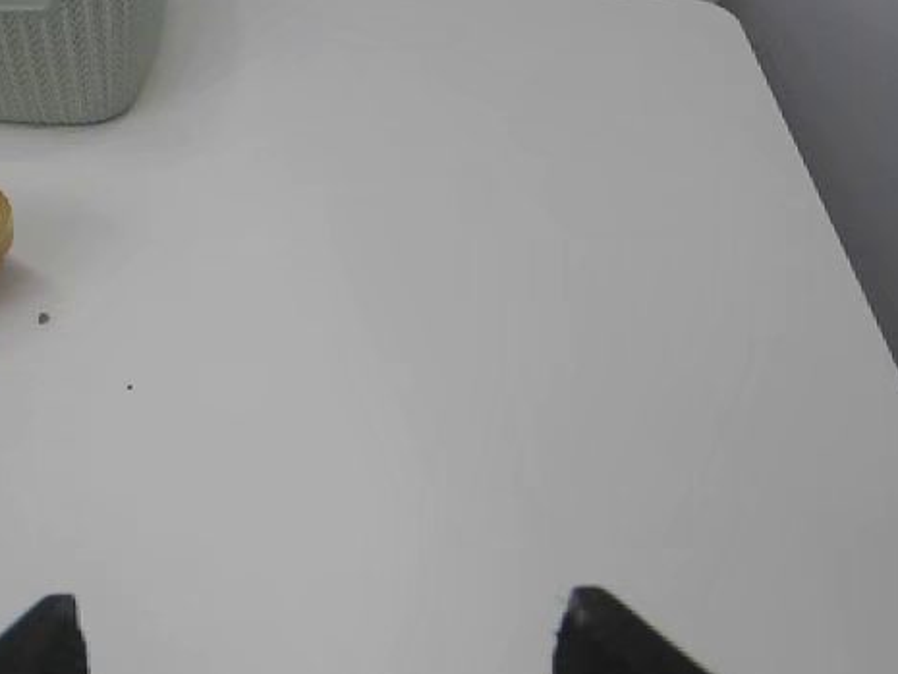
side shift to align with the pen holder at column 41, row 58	13.1 centimeters left
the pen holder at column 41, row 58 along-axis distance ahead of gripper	42.0 centimeters
